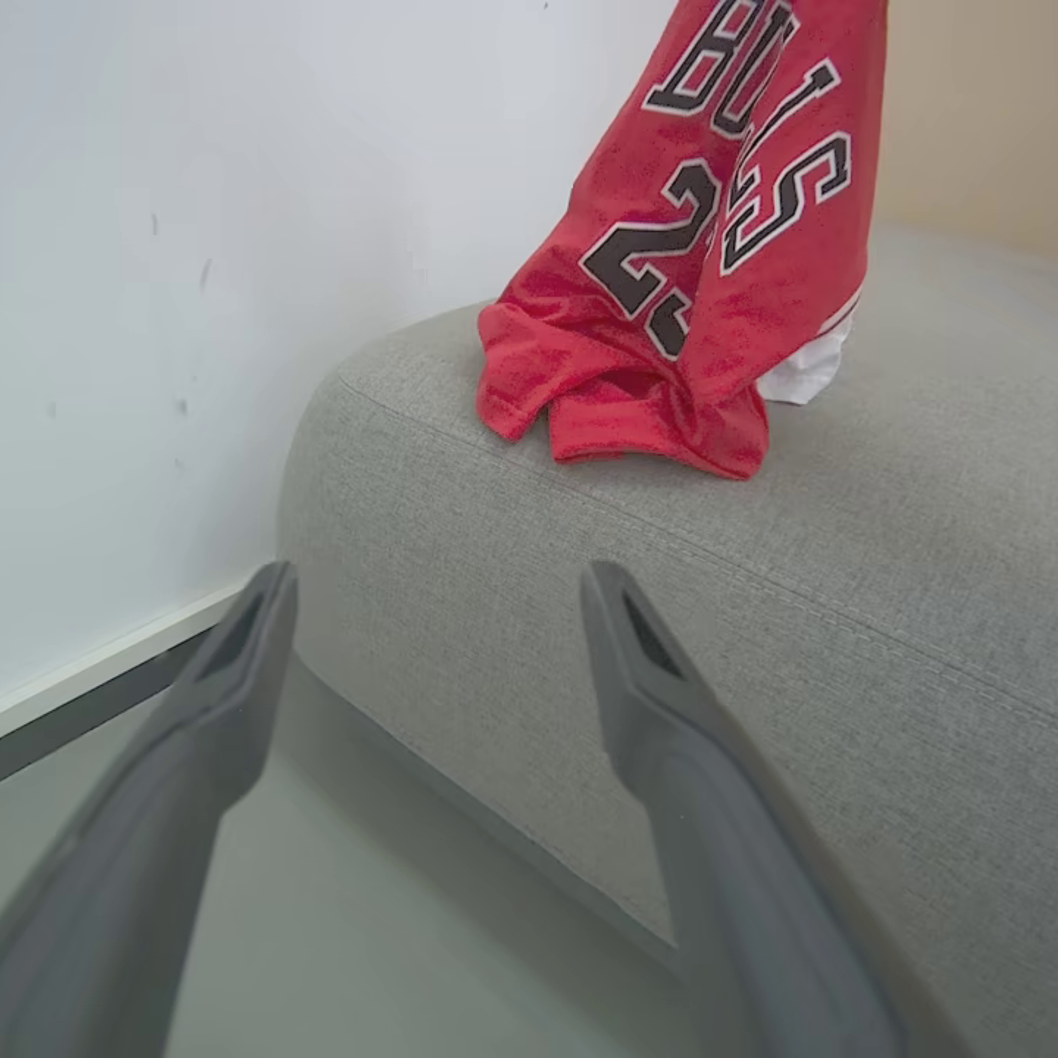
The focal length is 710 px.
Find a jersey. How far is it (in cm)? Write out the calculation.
Pixel: (697, 266)
Opposite edges: (591, 159), (849, 308)
Size in pixels = √((849 - 591)² + (308 - 159)²) = 298 px
Physical size ≈ 13.8 cm
Depth = focal length · physical size / size in pixels = 710 · 13.8 / 298 = 32.9 cm
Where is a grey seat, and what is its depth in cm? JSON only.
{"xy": [970, 600], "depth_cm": 27.2}
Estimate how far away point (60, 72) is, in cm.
38.3
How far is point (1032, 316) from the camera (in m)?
0.552
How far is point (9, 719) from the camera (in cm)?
51.3
